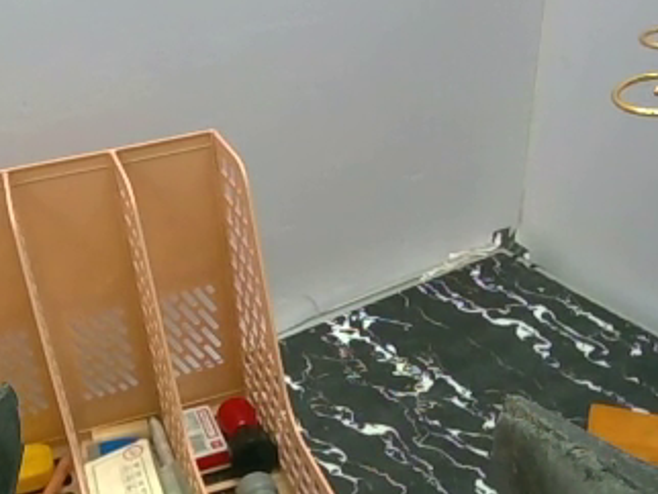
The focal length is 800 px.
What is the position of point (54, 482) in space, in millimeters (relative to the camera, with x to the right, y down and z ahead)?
(-230, 197, 642)

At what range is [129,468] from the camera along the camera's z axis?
0.605 m

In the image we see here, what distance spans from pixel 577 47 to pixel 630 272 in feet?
0.817

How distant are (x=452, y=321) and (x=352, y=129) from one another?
0.751 feet

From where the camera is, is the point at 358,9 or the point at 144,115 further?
the point at 358,9

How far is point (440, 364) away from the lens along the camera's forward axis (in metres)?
0.799

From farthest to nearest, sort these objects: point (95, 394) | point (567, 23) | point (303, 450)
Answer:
point (567, 23)
point (95, 394)
point (303, 450)

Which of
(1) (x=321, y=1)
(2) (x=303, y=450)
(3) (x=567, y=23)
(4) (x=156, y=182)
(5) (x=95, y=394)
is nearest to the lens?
(2) (x=303, y=450)

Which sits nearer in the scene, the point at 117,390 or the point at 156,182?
the point at 156,182

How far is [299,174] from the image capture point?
0.834m

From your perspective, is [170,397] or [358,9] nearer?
[170,397]

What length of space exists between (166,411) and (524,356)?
1.200ft

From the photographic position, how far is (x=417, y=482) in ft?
2.155

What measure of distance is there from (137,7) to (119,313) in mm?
258

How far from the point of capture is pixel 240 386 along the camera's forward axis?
727 mm

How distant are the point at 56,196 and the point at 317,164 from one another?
31.8 cm

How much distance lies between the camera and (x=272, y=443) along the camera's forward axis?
0.645 m

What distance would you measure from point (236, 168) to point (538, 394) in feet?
1.211

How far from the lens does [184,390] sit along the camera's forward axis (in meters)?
0.720

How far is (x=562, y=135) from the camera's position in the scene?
948 millimetres

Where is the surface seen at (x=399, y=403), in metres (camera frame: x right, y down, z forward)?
(0.065, 0.147, 0.748)

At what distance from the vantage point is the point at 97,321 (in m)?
0.658

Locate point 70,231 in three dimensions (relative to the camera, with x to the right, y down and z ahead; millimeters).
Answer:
(-201, -12, 613)
